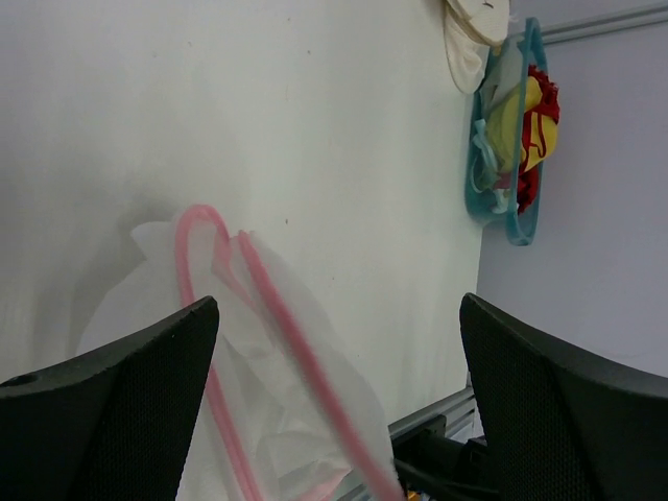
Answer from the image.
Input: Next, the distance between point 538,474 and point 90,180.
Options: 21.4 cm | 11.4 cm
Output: 21.4 cm
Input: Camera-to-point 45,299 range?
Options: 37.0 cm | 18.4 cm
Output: 18.4 cm
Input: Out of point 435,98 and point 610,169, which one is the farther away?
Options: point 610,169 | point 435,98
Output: point 610,169
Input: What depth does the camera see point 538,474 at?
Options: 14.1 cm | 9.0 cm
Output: 9.0 cm
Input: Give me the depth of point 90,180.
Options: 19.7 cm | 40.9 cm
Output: 19.7 cm
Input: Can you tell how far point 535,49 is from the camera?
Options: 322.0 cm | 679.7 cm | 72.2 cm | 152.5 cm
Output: 72.2 cm
